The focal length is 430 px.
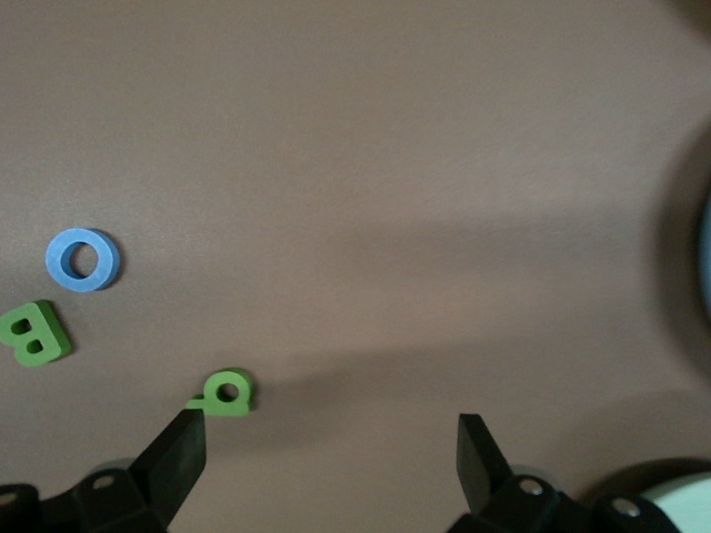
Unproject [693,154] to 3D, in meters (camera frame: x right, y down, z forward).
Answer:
(0.191, -0.067, 0.244)

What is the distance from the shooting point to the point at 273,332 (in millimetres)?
233

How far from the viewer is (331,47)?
22.4 centimetres

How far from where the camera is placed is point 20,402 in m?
0.23

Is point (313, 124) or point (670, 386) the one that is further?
point (670, 386)

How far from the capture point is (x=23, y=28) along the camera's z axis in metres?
0.21

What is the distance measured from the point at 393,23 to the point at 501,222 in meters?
0.12

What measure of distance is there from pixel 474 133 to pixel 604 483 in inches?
8.63

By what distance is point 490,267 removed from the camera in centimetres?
24.0

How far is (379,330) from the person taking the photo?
237 millimetres

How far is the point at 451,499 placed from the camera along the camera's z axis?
0.814 feet

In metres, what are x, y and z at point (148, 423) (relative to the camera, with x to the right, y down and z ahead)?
(-0.114, 0.083, 0.232)

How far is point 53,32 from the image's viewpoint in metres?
0.21

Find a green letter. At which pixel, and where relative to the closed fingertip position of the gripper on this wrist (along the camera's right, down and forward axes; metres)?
(224, 391), offset (-0.062, 0.003, 0.068)

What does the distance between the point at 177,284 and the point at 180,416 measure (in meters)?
0.10

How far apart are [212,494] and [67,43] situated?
0.814 feet
